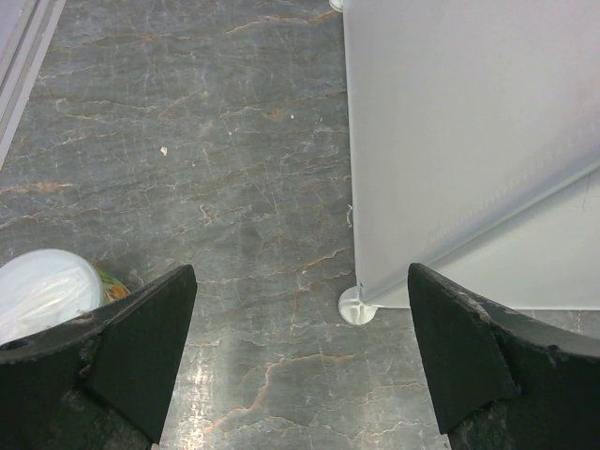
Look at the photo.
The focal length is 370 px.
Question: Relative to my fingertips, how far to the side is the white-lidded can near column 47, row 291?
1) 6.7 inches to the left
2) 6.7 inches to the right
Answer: 1

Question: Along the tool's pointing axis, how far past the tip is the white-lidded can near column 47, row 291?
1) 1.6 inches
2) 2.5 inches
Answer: 1

